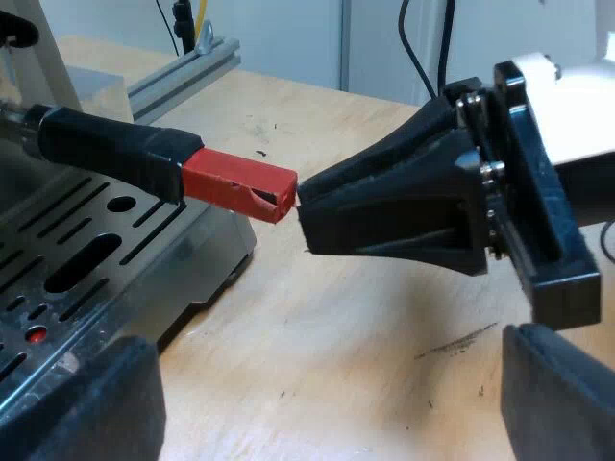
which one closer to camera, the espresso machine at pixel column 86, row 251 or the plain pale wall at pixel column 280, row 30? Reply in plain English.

Of the plain pale wall at pixel column 280, row 30 and the espresso machine at pixel column 86, row 251, the one nearer the lens is the espresso machine.

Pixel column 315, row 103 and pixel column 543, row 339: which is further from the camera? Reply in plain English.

Between pixel column 315, row 103 and pixel column 543, row 339, the more distant from the lens is pixel column 315, row 103.

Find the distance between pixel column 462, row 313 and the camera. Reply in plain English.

Pixel column 462, row 313 is at a depth of 394 millimeters.

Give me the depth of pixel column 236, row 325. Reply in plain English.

The range from the camera to pixel column 236, row 325 is 383 millimeters.

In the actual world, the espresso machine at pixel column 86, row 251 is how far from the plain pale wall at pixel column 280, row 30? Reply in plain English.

The distance of the espresso machine at pixel column 86, row 251 from the plain pale wall at pixel column 280, row 30 is about 1090 millimeters.

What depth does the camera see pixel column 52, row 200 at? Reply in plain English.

The camera sees pixel column 52, row 200 at a depth of 398 millimeters.

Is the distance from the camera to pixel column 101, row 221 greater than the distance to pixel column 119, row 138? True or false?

true

